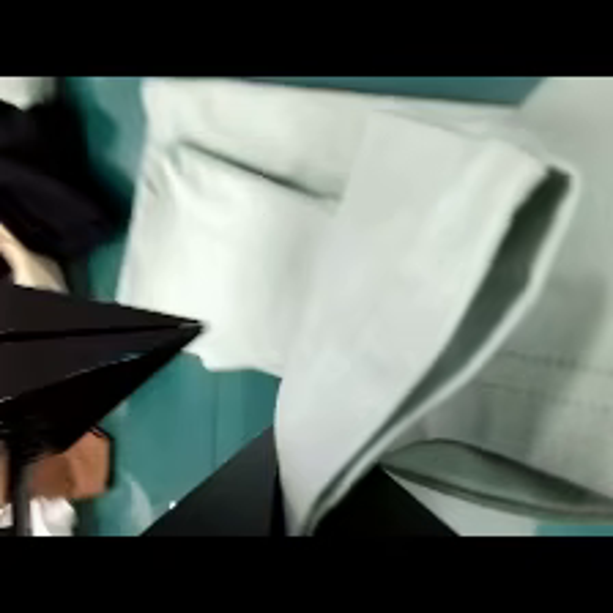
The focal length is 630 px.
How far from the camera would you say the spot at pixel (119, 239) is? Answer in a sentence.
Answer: The range from the camera to the spot at pixel (119, 239) is 22.2 inches.
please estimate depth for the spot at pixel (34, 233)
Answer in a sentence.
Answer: The image puts the spot at pixel (34, 233) at a depth of 22.5 inches.
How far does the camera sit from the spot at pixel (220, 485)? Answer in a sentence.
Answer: From the viewpoint of this photo, the spot at pixel (220, 485) is 4.9 inches away.
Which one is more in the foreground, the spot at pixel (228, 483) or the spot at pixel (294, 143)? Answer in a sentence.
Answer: Looking at the spot at pixel (228, 483) and the spot at pixel (294, 143), what sits nearer the lens is the spot at pixel (228, 483).
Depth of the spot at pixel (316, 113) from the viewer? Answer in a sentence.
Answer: Relative to the camera, the spot at pixel (316, 113) sits at a depth of 15.5 inches.
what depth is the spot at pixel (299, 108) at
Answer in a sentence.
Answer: The spot at pixel (299, 108) lies at roughly 15.7 inches from the camera.
